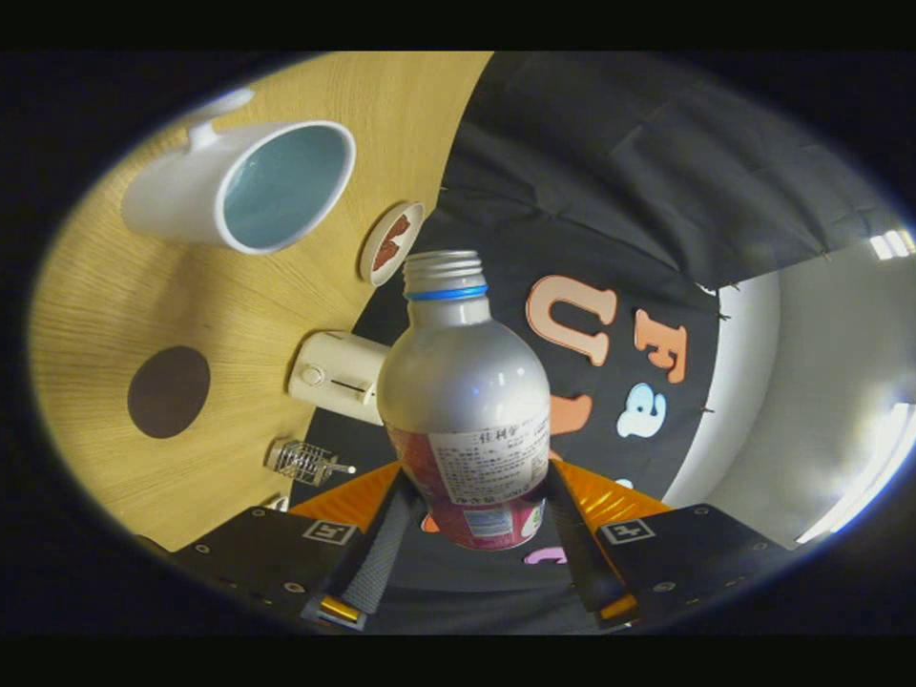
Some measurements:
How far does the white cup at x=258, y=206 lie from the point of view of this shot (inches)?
The camera is 5.5 inches from the white cup at x=258, y=206.
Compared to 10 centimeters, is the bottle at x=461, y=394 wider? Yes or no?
No.
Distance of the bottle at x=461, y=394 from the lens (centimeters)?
I'd estimate 9.5 centimeters.
